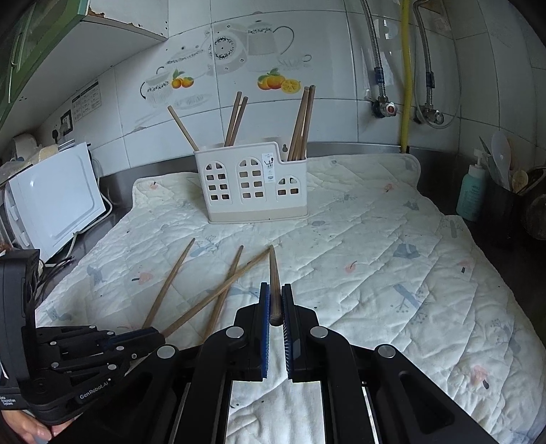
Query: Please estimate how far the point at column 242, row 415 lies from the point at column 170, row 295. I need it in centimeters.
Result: 17.9 cm
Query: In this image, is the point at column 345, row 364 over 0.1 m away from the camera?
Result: no
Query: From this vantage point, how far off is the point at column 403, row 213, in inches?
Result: 15.1 in
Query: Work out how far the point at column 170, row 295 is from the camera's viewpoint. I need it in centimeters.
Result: 25.1 cm
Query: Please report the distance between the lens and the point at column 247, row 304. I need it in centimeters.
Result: 23.4 cm
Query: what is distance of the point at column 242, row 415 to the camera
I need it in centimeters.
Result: 12.1 cm
